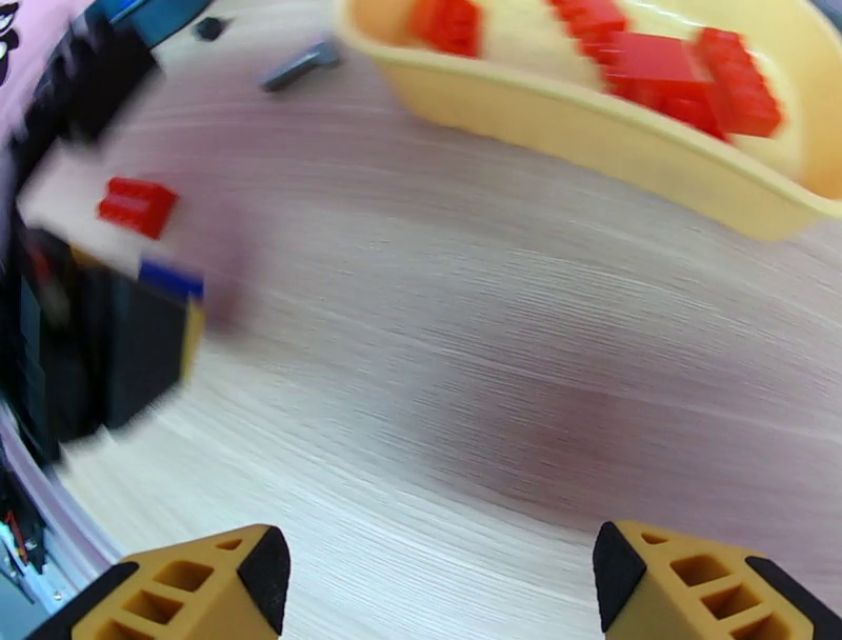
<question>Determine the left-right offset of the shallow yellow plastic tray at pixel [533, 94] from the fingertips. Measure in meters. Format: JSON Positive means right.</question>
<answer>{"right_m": 0.030}</answer>
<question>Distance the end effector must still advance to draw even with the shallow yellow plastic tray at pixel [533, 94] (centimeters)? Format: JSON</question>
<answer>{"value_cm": 9.0}</answer>
